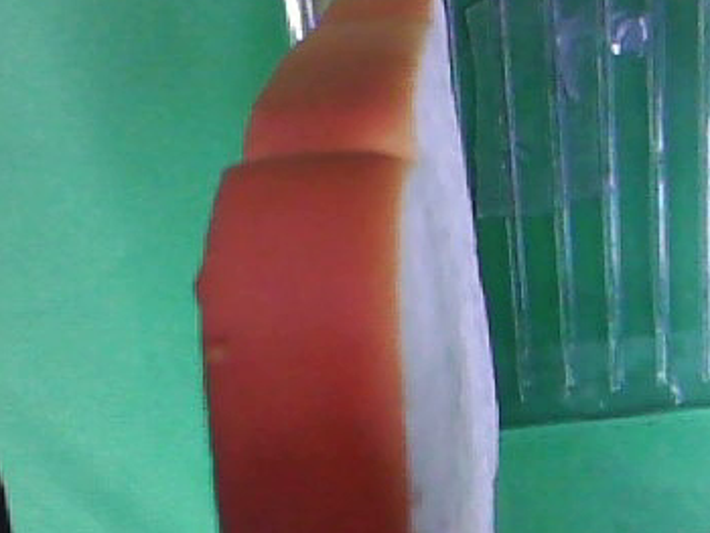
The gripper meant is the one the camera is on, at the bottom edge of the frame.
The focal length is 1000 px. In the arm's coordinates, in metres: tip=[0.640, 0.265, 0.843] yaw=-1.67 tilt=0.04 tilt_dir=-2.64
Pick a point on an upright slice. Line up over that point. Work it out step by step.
Upright slice: pixel (376, 481)
Where the gripper would land: (413, 516)
Gap right in the picture ~ -0.005 m
Gap up in the picture ~ 0.020 m
Picture right, in the arm's axes = (cos(yaw), sin(yaw)) = (cos(-1.67), sin(-1.67)) = (-0.099, -0.995)
Picture up, in the arm's axes = (-sin(yaw), cos(yaw)) = (0.995, -0.099)
Move = gap right * picture right + gap up * picture up = -0.005 * (-0.099, -0.995) + 0.020 * (0.995, -0.099) = (0.020, 0.003) m
Goal = tip + move = (0.640, 0.265) + (0.020, 0.003) = (0.660, 0.268) m
Length of the move = sqrt(0.020**2 + 0.003**2) = 0.02022 m
Lined up before moving (within 0.02 m)? 0.02022 >= 0.02, so no
